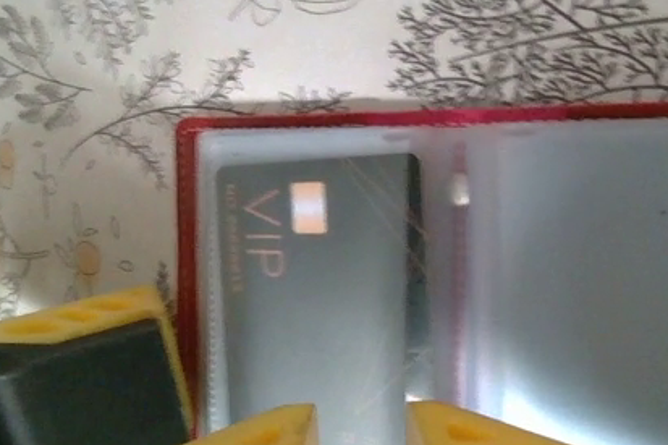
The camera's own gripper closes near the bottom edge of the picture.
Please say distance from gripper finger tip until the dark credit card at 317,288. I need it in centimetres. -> 4.8 cm.
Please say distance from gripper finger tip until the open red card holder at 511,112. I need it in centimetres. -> 6.5 cm.
